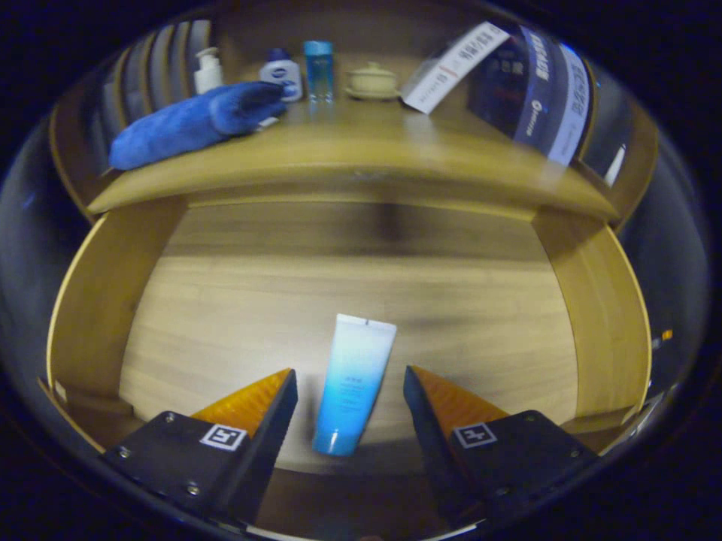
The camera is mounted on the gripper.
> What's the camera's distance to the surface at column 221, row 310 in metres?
Estimated at 0.199 m.
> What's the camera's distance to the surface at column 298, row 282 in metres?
Estimated at 0.223 m.
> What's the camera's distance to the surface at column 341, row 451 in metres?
Estimated at 0.121 m.
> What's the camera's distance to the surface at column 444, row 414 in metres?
Estimated at 0.085 m.
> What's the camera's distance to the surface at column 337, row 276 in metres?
Estimated at 0.229 m.
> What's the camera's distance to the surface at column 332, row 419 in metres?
Estimated at 0.134 m.
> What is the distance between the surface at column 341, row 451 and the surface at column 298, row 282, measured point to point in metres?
Estimated: 0.169 m.
